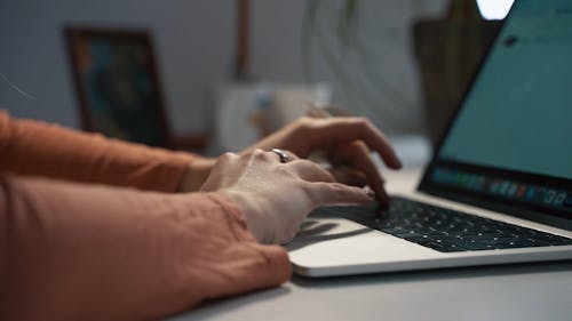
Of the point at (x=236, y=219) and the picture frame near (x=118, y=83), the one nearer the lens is the point at (x=236, y=219).
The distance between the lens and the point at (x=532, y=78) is 4 feet.
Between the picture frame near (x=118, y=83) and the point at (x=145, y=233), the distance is 3 feet.
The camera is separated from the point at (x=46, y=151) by 4 feet.
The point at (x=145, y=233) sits 3 feet from the camera.
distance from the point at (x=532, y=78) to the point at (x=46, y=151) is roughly 2 feet
